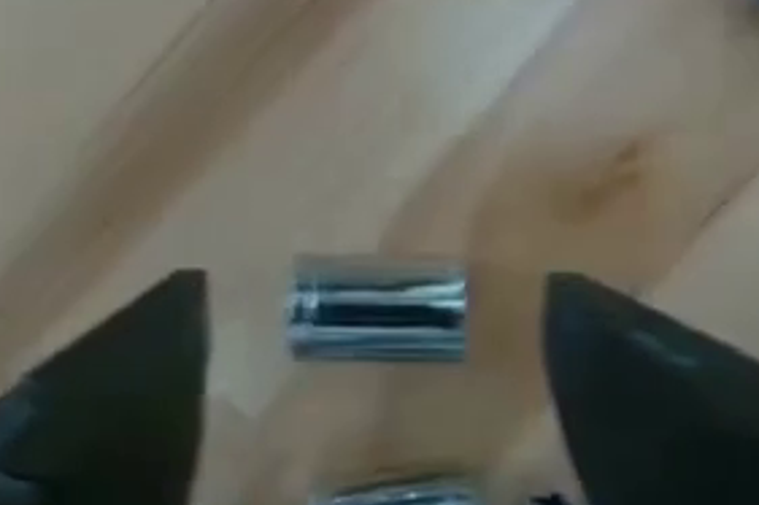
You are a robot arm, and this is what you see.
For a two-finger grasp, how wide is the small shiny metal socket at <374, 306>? ~1.6 centimeters
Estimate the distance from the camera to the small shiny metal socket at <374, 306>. ~13.8 centimeters
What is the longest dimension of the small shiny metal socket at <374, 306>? ~2.8 centimeters
